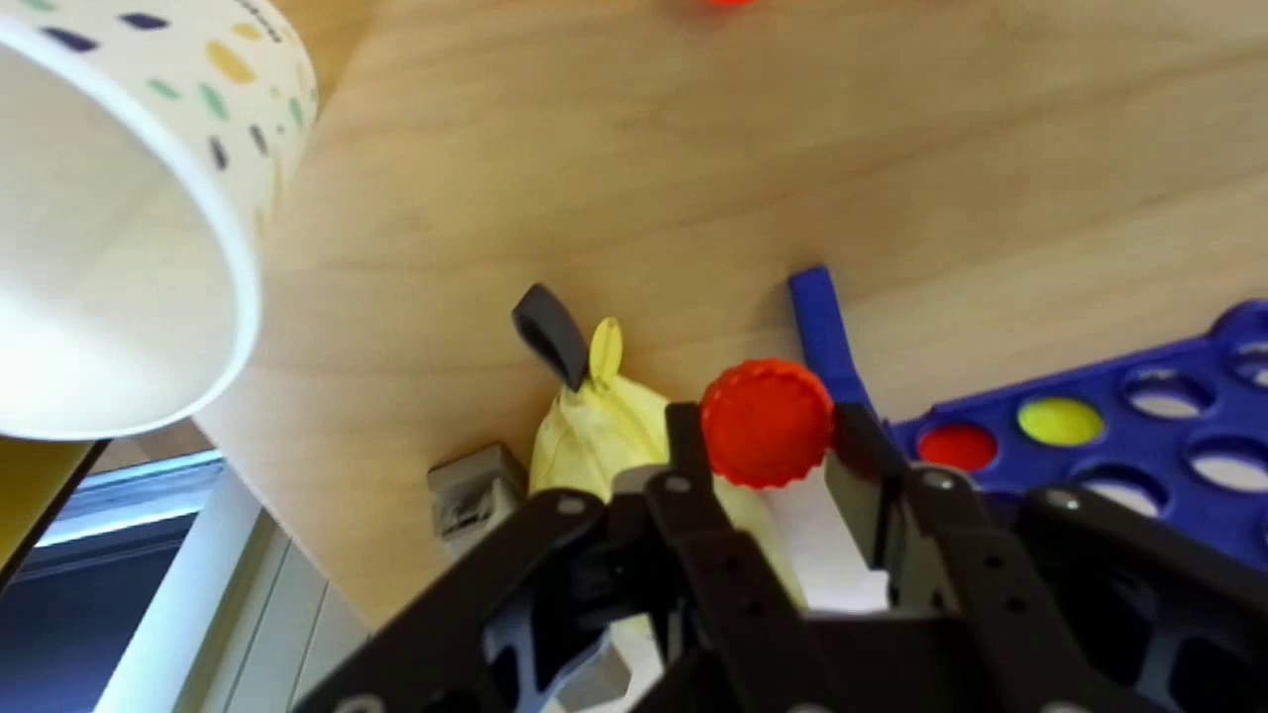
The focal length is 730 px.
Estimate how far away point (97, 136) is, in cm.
20.6
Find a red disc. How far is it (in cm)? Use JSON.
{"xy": [768, 402], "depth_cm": 16.1}
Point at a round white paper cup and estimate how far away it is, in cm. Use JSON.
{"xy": [160, 90], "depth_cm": 13.5}
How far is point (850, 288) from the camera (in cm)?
28.5
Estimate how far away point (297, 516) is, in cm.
34.3
